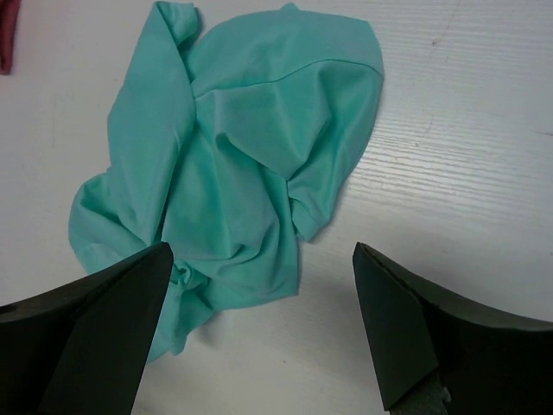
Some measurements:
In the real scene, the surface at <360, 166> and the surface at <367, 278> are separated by 0.149m, point to point.
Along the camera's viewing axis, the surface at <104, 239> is 0.324m out.
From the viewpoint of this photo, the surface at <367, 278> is 0.127m away.
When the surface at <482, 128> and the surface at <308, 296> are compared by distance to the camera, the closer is the surface at <482, 128>.
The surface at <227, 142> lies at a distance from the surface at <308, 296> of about 0.139m.
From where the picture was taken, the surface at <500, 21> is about 0.222m away.
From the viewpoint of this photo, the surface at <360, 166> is 0.260m away.
